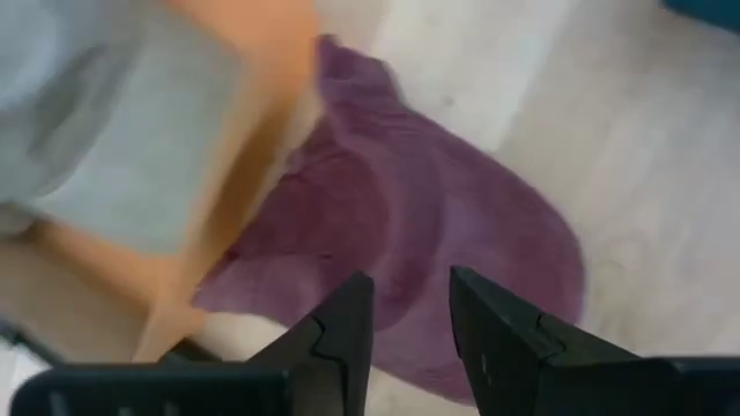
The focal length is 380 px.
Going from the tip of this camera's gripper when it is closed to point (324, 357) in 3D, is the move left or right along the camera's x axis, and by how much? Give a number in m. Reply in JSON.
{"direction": "left", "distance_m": 0.018}

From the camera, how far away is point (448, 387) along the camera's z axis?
203 mm

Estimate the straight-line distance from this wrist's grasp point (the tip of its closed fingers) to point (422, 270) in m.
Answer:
0.069

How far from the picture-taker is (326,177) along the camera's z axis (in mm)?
215

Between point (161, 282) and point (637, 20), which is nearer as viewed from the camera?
point (637, 20)

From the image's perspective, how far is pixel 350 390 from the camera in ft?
0.221

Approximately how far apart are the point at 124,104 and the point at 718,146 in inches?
12.64

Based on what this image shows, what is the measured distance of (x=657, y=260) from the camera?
201 millimetres

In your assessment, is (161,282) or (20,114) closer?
(20,114)

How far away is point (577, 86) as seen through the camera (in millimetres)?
204

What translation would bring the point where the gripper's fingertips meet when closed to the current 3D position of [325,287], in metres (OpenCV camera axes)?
(-0.034, 0.018, 0.077)

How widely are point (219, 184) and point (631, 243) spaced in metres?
0.226

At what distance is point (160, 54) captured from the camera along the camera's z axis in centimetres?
21.3

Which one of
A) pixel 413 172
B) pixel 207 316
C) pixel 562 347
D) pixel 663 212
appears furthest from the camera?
pixel 207 316

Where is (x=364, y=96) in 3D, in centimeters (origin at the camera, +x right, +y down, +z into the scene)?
(-0.4, -6.0, 19.4)

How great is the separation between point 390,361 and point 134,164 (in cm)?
17.9

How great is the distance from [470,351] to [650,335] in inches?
7.00

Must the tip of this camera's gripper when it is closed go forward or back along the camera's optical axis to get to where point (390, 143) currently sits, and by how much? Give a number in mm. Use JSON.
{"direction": "forward", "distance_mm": 65}

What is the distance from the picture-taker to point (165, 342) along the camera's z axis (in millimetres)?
235

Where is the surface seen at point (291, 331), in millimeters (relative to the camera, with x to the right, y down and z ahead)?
(-15, 22, 69)

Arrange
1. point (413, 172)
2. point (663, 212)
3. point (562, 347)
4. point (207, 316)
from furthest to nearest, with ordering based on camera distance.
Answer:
point (207, 316)
point (663, 212)
point (413, 172)
point (562, 347)

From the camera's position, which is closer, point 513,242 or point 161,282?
point 513,242

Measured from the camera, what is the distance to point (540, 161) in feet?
0.692

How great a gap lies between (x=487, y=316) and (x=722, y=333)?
0.673 feet

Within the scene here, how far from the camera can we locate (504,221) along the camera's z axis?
18.6 centimetres

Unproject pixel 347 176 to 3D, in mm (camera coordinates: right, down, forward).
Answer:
(-14, -20, 210)

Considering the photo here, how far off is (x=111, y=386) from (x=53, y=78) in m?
0.229
